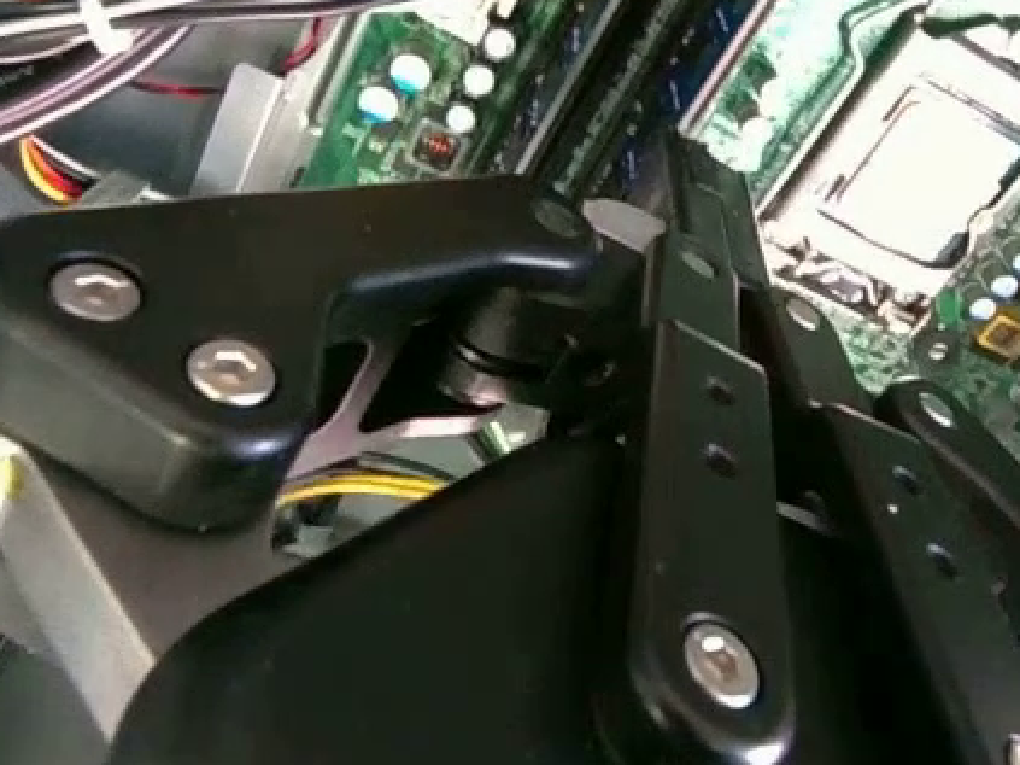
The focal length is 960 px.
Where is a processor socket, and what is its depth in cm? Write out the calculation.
Location: (946, 133)
Edge pixels: (837, 260), (1004, 66)
Apparent size = sqrt((1004 - 837)^2 + (260 - 66)^2) = 256 px
Actual size ≈ 5.4 cm
Depth = focal length * actual size / apparent size = 960 * 5.4 / 256 = 20.2 cm
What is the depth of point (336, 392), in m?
0.099
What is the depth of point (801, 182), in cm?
20.7
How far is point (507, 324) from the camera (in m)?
0.111
